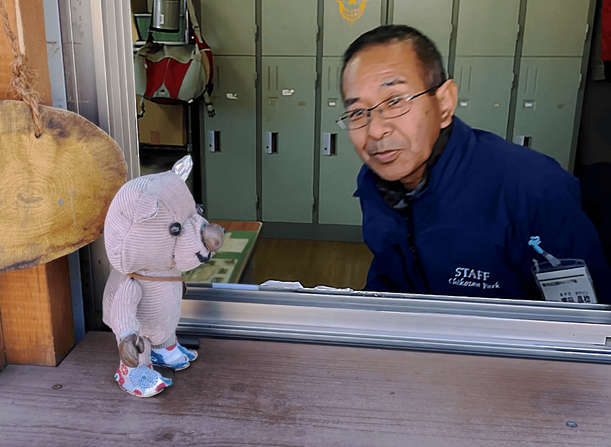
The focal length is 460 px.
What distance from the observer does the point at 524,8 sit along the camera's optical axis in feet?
9.91

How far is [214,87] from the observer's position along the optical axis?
3.54 metres

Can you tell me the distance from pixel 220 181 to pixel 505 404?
3.21 meters

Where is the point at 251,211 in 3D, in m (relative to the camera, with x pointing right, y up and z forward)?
(-0.44, 0.10, 3.78)

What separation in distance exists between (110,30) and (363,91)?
1066mm

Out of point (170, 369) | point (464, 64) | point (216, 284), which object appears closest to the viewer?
point (170, 369)

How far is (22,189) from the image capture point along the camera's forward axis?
721 millimetres

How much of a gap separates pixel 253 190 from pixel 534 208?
97.3 inches

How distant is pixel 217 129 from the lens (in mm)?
3627

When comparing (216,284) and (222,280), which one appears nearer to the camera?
(216,284)

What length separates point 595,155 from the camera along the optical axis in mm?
3066

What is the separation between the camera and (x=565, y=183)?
1.62 meters

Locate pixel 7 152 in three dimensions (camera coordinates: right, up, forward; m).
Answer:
(-0.46, 0.11, 0.70)

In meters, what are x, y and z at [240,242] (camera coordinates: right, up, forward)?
(-0.30, -0.09, 2.13)

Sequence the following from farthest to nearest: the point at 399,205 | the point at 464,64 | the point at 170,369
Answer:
the point at 464,64 → the point at 399,205 → the point at 170,369

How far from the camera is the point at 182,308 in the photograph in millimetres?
986

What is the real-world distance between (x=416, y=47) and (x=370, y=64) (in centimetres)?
22

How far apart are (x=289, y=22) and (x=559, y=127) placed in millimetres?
2061

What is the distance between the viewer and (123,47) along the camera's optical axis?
892mm

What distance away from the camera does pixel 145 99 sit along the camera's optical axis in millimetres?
3256

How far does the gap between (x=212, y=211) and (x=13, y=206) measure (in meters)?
3.06

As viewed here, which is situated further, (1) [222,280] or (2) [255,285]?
(1) [222,280]

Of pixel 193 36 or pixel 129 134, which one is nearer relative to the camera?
pixel 129 134
